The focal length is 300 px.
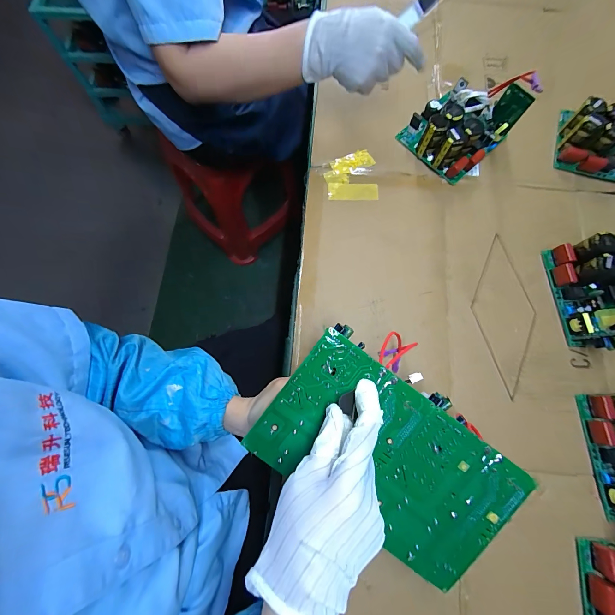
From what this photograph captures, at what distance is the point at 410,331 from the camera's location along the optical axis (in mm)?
386

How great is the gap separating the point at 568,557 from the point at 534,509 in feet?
0.178

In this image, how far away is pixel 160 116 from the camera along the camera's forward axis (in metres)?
0.600

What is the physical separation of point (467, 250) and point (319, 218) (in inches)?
8.42

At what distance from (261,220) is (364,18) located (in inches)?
26.53

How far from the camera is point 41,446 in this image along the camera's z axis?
0.206m

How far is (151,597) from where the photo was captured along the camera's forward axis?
22.7cm

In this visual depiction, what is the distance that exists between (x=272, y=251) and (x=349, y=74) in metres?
0.779

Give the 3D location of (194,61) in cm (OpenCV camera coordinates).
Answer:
(-15.0, -32.5, 39.4)

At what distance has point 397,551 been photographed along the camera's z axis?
28.2cm

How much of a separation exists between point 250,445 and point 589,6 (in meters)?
0.963

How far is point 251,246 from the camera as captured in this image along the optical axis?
109.9 cm

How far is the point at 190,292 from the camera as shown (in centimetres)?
122.1

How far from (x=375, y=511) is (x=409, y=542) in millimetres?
111

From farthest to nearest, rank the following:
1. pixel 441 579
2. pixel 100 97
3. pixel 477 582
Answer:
pixel 100 97, pixel 477 582, pixel 441 579

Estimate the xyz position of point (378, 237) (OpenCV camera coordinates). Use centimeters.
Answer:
(10.2, -10.0, 42.6)

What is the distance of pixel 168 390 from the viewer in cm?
33.6

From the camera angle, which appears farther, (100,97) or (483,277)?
(100,97)

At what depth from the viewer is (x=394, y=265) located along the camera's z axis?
41.5 cm

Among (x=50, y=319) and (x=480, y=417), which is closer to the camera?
(x=50, y=319)

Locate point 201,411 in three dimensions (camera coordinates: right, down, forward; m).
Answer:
(-0.110, 0.108, 0.308)

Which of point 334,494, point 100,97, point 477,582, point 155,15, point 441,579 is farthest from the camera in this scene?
point 100,97
